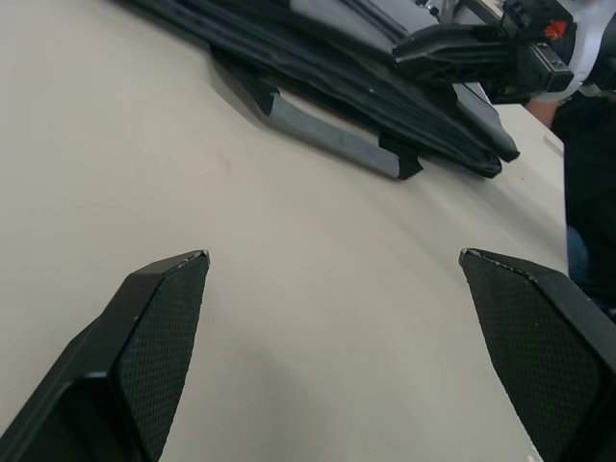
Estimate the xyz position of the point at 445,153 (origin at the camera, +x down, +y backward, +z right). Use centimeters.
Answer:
(-6.2, -30.7, 11.2)

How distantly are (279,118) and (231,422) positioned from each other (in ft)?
0.52

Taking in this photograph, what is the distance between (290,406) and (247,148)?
12.5 centimetres

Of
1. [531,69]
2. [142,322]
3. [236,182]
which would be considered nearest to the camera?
[142,322]

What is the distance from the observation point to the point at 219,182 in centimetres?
16.9

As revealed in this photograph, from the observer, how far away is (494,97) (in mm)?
292

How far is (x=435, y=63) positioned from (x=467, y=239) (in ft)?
0.41

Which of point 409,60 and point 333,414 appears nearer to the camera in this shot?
point 333,414

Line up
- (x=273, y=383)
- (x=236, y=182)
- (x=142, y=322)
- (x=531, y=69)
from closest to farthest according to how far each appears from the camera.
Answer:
(x=142, y=322) < (x=273, y=383) < (x=236, y=182) < (x=531, y=69)

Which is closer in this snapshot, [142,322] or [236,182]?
[142,322]

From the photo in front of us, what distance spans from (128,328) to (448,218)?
22.4cm

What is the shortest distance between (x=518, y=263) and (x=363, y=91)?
215 millimetres

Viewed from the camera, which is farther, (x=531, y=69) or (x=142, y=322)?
(x=531, y=69)

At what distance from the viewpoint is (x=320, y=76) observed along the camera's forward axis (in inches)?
9.95

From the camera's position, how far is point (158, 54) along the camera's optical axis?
199 mm

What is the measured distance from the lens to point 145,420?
0.209 feet

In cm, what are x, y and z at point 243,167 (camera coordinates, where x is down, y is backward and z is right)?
(-3.0, -18.4, -3.1)

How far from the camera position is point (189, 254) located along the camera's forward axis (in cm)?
9.6

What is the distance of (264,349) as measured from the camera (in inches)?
4.82

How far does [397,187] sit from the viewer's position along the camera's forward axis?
24.9 cm

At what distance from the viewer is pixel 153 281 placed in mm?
73

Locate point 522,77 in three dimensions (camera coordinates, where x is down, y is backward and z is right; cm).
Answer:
(-10.5, -25.9, 14.8)
